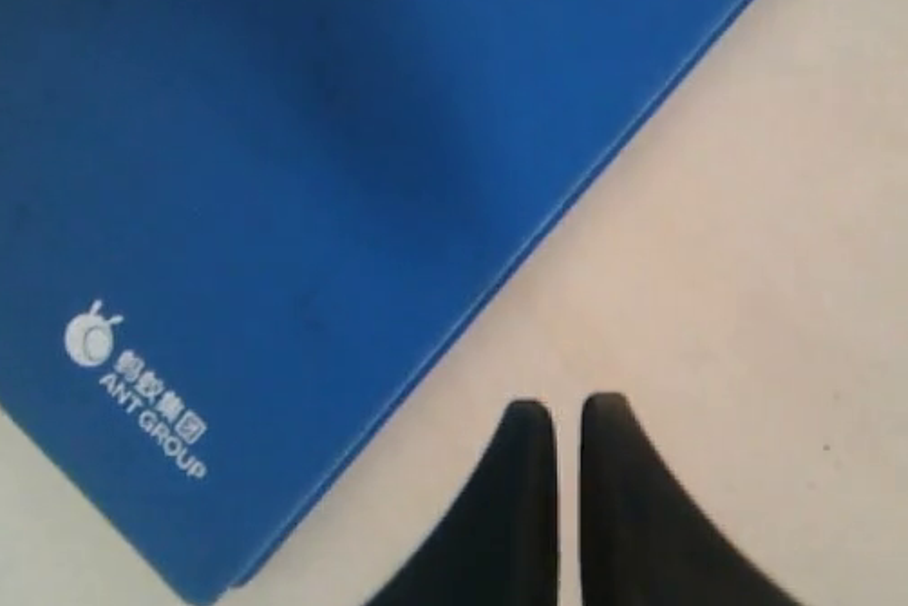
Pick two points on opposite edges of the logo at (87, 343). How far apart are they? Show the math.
Actual size ≈ 1.1 cm
Opposite edges: (74, 361), (105, 319)
Size in the image = √((105 − 74)² + (361 − 319)²) = 52 px
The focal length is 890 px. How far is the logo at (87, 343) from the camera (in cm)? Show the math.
Distance from the camera = focal length × actual size / size in the image = 890 × 1.1 / 52 = 18.8 cm
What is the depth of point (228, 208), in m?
0.169
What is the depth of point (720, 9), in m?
0.149
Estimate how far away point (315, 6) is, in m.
0.165
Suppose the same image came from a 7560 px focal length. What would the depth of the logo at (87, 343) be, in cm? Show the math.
Distance from the camera = focal length × actual size / size in the image = 7560 × 1.1 / 52 = 159.9 cm
